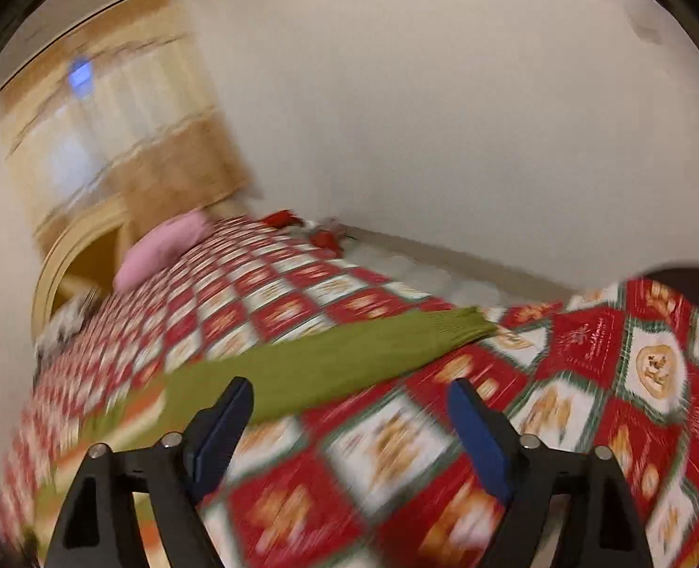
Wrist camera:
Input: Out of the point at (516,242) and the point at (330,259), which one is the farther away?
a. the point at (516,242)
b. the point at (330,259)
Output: a
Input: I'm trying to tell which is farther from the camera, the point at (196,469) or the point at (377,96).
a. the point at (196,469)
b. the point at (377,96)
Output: b
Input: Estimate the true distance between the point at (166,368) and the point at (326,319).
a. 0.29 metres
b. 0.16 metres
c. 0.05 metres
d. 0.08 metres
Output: a
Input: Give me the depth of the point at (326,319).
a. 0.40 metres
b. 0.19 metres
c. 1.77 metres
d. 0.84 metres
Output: a
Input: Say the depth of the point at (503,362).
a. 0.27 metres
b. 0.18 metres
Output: a
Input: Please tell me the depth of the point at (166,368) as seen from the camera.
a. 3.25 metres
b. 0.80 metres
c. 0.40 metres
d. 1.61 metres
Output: c
